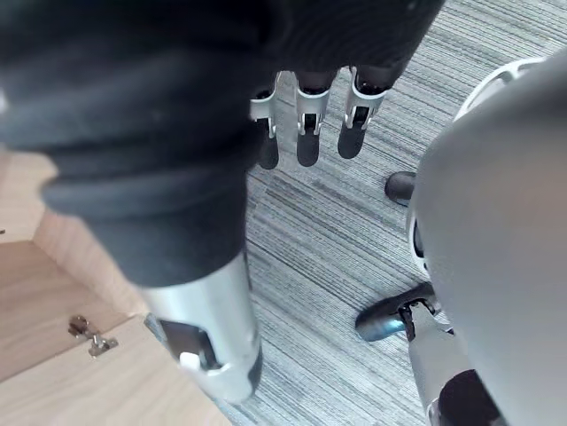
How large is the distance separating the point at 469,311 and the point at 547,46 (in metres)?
0.657

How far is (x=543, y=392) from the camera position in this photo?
10.2 centimetres

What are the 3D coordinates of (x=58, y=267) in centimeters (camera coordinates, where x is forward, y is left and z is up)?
(67.9, 54.6, -11.3)

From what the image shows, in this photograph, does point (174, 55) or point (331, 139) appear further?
point (331, 139)

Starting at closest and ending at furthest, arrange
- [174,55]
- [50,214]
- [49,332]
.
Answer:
[174,55]
[49,332]
[50,214]

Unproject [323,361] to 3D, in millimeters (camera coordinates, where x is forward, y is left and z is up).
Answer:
(620, -112, -319)

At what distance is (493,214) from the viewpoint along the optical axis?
108 millimetres

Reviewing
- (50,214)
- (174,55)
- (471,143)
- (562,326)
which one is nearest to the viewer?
(174,55)

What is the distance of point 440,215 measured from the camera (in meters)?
0.143

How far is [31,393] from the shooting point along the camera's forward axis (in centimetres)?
41.5

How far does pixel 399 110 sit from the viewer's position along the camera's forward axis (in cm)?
55.4

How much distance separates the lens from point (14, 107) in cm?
4.1

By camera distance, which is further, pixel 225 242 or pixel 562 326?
pixel 562 326

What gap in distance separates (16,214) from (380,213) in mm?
853

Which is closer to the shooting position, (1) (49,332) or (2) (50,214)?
(1) (49,332)

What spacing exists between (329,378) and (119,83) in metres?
0.708

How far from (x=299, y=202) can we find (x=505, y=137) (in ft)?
1.679

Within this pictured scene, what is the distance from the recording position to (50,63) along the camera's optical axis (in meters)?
0.037

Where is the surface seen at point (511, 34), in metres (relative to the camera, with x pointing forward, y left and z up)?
(0.496, -0.448, 0.356)

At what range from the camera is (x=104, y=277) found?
0.665 metres

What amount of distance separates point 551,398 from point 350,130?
5.86 inches

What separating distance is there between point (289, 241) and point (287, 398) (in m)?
0.375

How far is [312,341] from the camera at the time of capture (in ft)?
2.050
